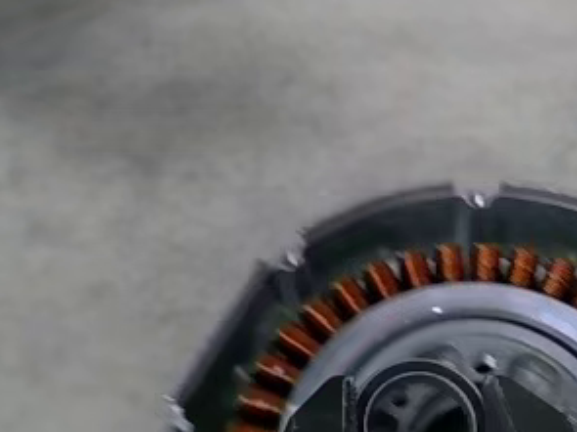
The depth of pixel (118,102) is 19.3cm.
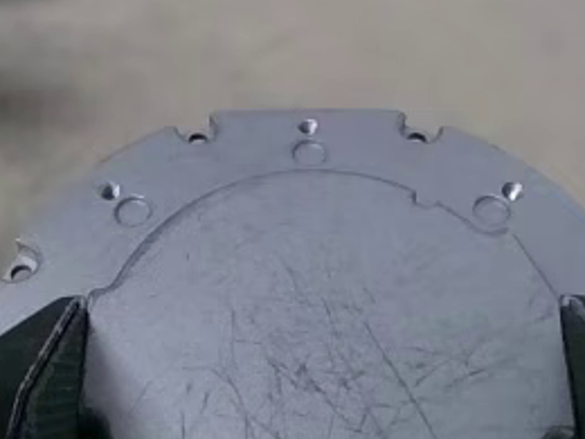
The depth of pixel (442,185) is 11.6cm.
